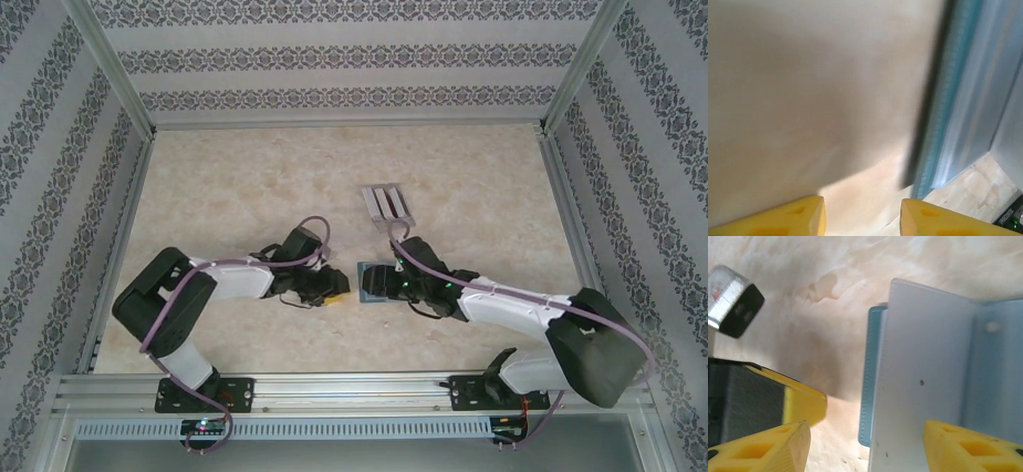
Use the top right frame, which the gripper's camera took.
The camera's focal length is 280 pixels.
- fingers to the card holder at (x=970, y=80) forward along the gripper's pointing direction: 3.7 cm
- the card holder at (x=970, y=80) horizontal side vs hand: Right
